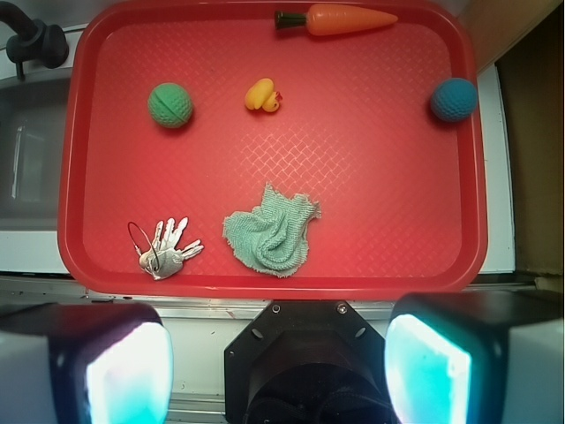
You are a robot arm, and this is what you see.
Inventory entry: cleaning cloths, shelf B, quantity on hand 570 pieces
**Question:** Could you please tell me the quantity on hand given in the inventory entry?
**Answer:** 570 pieces

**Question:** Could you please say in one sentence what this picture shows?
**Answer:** It shows a red tray seen from above, holding a few small items such as a toy carrot, balls, a bunch of keys and a crumpled cloth.

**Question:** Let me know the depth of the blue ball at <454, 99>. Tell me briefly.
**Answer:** It's 25.6 cm away.

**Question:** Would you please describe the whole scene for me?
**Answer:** A red tray rests over a pale surface beside what looks like a sink with a dark faucet. Spread out on it are a toy carrot, a green ball, a blue ball, a small yellow toy, a bunch of keys and a crumpled green cloth. At the bottom edge are dark gripper parts with brightly glowing, whitish and teal areas.

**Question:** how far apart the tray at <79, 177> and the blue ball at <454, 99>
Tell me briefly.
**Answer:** About 36.5 cm apart.

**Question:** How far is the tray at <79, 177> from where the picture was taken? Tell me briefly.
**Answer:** That's 28.1 cm.

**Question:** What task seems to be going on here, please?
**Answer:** Possibly picking up or sorting small objects.

